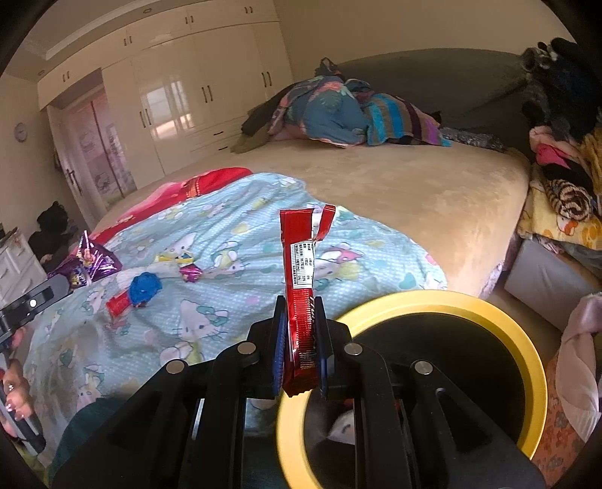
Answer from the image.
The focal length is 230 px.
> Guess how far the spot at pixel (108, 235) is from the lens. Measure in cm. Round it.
~66 cm.
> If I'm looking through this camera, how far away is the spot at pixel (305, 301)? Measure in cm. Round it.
~11 cm.
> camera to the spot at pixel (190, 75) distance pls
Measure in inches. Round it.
~77 in.
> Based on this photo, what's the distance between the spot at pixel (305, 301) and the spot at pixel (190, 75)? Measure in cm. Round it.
~307 cm.
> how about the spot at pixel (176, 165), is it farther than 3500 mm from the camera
No.
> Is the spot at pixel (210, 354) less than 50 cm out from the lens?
Yes.
